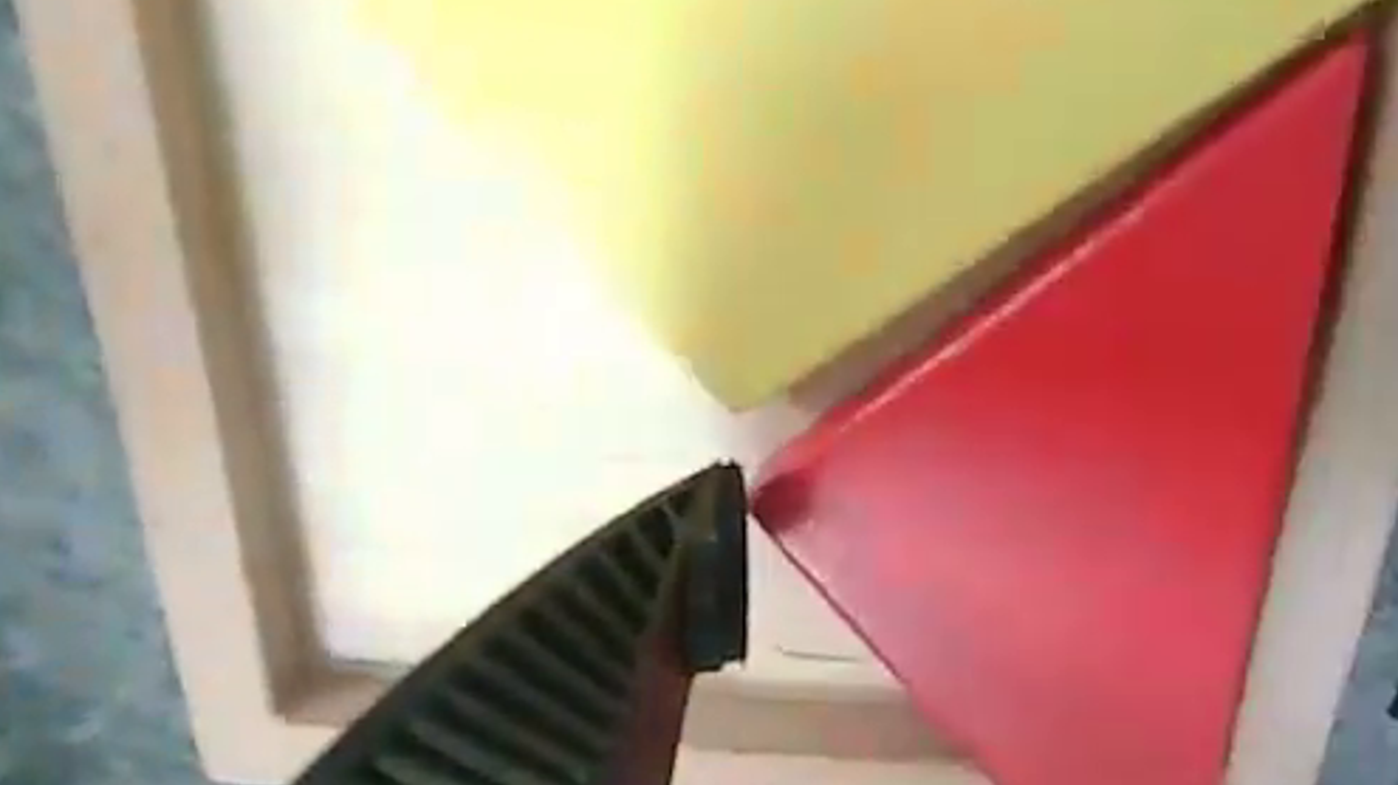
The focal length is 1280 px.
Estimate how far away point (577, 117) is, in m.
0.111
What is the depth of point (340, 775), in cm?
8.6
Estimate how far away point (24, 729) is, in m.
0.158
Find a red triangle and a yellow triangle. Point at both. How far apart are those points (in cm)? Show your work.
Red triangle: at (1111, 399), depth ≈ 11.5 cm
Yellow triangle: at (775, 88), depth ≈ 10.8 cm
Difference in the image plane ≈ 4.0 cm
Depth difference = 11.5 - 10.8 = 0.7 cm
Straight-line distance = sqrt(difference in the image plane^2 + depth difference^2) = sqrt(4.0^2 + 0.7^2) = 4.1 cm
